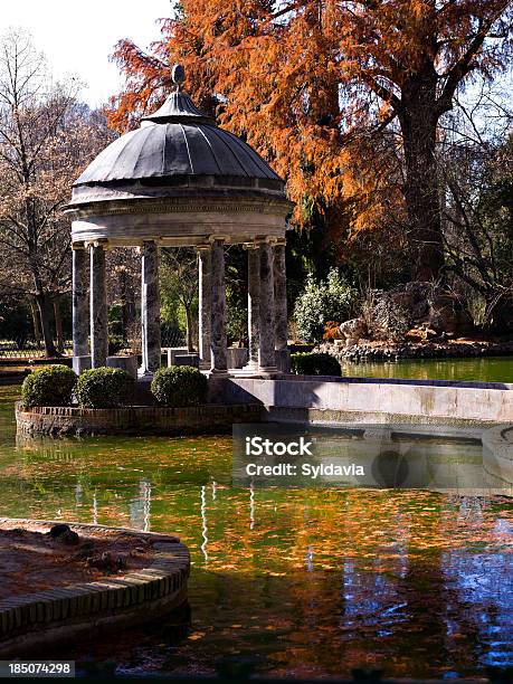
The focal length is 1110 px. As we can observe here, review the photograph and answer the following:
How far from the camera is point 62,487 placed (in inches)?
605

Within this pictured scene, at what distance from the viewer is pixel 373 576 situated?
31.5 ft

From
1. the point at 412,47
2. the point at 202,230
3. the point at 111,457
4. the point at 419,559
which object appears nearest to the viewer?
the point at 419,559

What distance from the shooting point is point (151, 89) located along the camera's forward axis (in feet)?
148

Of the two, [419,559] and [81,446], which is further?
[81,446]

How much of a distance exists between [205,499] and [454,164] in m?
24.4

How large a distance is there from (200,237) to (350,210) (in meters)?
15.9

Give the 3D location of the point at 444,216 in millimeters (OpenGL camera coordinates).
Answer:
(6710, 4493, -39656)

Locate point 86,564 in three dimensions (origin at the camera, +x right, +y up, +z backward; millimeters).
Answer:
(-1329, -1744, -8680)

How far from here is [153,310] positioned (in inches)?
923

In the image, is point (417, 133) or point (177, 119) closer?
point (177, 119)

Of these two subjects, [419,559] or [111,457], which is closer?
[419,559]

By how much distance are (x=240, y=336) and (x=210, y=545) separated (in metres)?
33.3

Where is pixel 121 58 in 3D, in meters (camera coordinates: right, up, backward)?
(-5.67, 11.89, -46.56)

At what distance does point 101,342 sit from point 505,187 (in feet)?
65.3

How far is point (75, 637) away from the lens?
7.60 metres

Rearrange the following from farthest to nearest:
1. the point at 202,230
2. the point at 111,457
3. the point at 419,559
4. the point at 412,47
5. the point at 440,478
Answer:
the point at 412,47
the point at 202,230
the point at 111,457
the point at 440,478
the point at 419,559

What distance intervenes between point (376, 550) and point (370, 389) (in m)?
9.63

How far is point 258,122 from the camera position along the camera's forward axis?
125ft

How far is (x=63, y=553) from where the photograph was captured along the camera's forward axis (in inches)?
359

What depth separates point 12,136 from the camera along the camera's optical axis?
4456 centimetres

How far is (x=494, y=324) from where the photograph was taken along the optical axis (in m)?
42.3

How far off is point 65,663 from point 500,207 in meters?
34.3
